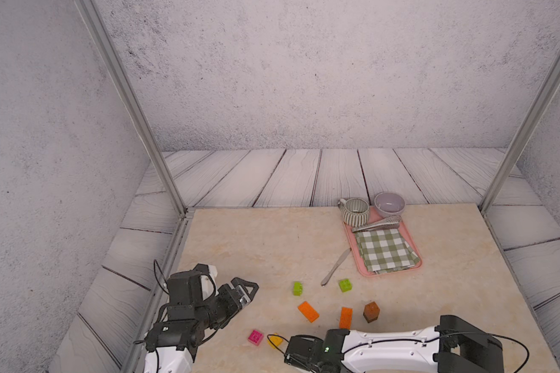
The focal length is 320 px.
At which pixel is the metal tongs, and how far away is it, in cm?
(390, 222), 112.8 cm
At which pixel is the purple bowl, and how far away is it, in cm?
(390, 204), 120.4 cm
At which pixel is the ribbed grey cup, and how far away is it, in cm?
(356, 211), 112.9 cm
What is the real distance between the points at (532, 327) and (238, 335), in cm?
85.4
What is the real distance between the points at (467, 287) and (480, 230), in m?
0.271
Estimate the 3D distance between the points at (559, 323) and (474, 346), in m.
0.600
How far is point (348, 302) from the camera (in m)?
0.977
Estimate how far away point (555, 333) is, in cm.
91.5
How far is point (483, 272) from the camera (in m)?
1.053
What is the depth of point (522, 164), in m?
1.049
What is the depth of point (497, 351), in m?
0.492
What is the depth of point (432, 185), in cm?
120.4
